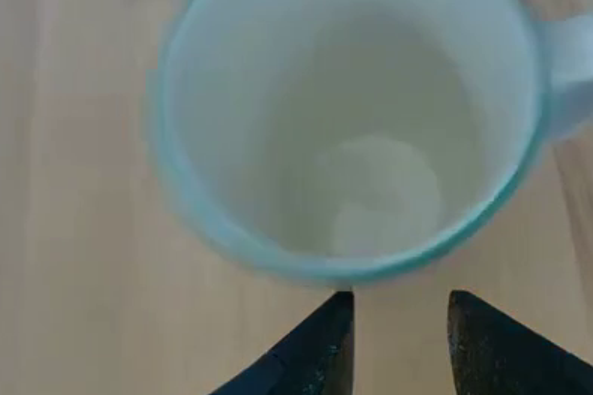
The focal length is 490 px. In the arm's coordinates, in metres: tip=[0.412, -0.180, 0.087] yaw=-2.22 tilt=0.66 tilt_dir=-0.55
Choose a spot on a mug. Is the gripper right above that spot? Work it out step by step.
Mug: at (301, 48)
Going straight down, the gripper lands at: (397, 340)
Offset right in the picture ≈ -0.023 m
Offset up in the picture ≈ 0.065 m
Picture right, in the arm's axes = (cos(yaw), sin(yaw)) = (cos(-2.22), sin(-2.22)) = (-0.605, -0.797)
Picture up, in the arm's axes = (-sin(yaw), cos(yaw)) = (0.797, -0.605)
Move = offset right × picture right + offset up × picture up = -0.023 × (-0.605, -0.797) + 0.065 × (0.797, -0.605) = (0.066, -0.021) m
Target = tip + move = (0.412, -0.180) + (0.066, -0.021) = (0.478, -0.201) m
Length of the move = √(0.066² + (-0.021)²) = 0.069 m
Lined up (within 0.02 m)? 0.069 ≥ 0.02, so no
